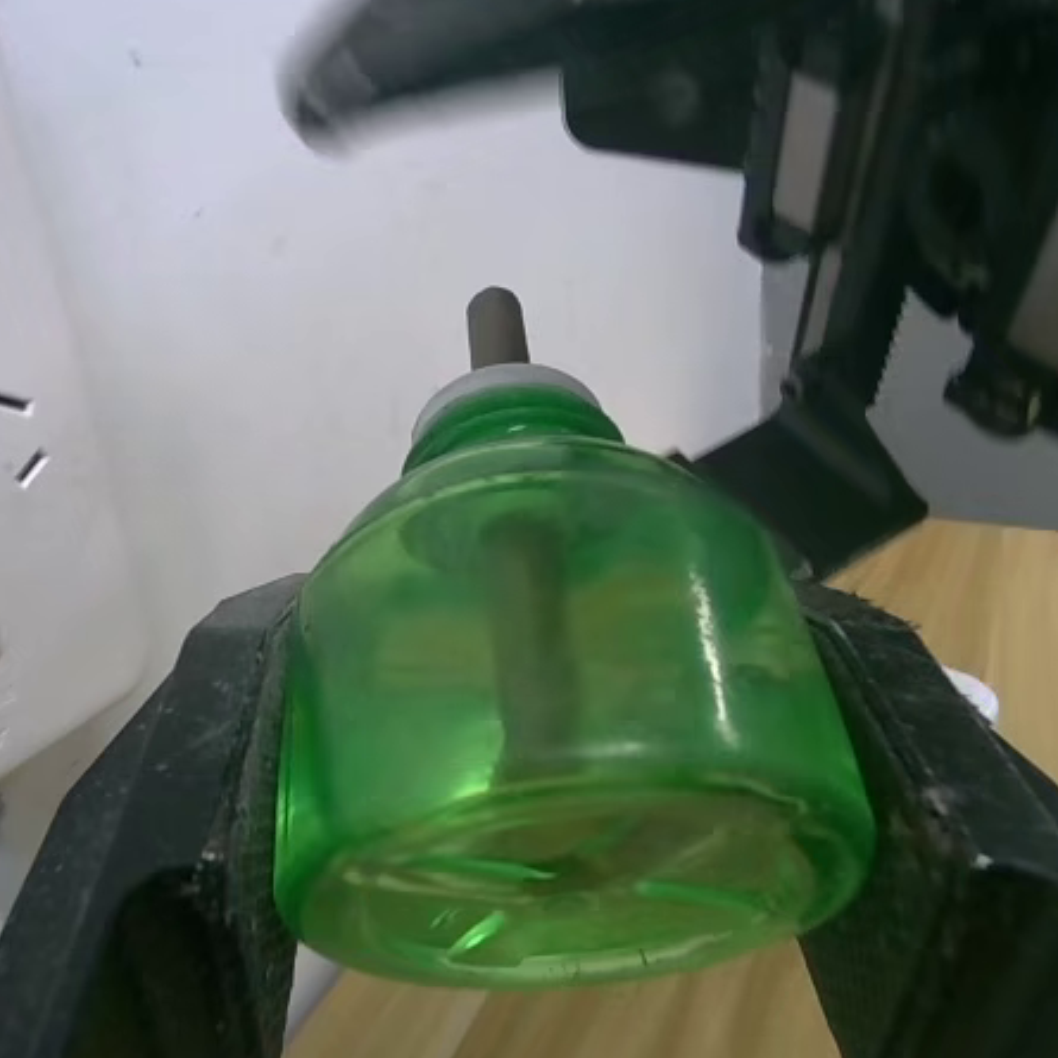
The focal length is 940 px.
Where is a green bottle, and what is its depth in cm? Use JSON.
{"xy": [571, 769], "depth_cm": 5.8}
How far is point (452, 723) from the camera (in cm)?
6.1
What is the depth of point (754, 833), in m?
0.063
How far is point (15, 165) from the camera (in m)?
0.183
